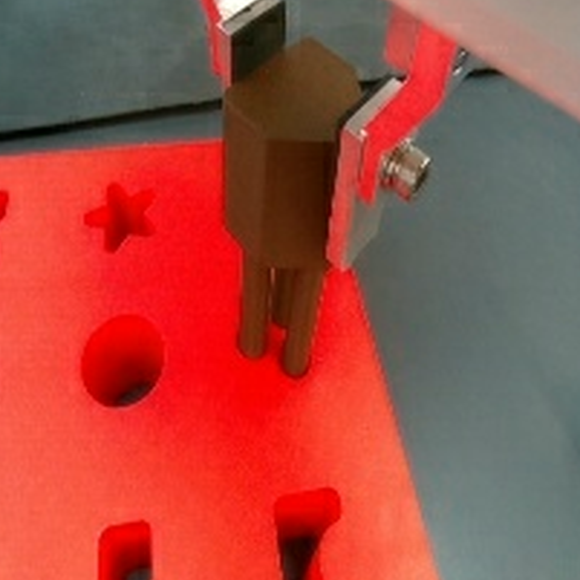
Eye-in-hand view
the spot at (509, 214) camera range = 336 mm.
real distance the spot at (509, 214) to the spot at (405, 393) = 150 mm.
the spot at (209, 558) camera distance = 162 mm.
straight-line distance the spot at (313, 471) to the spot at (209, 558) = 46 mm.
